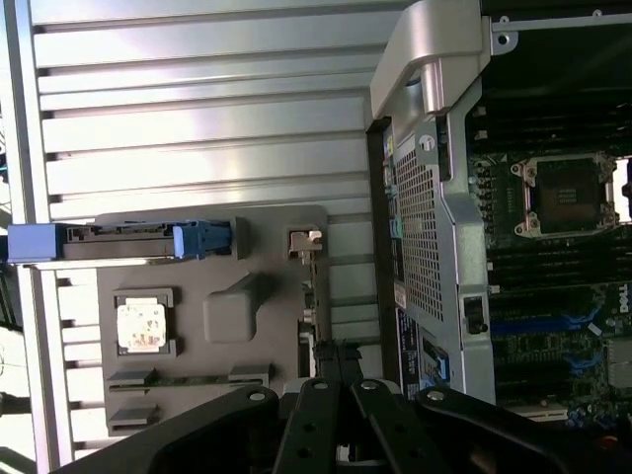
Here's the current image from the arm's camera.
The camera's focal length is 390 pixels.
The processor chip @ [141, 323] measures 4.4cm across.
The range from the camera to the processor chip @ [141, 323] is 35.3cm.
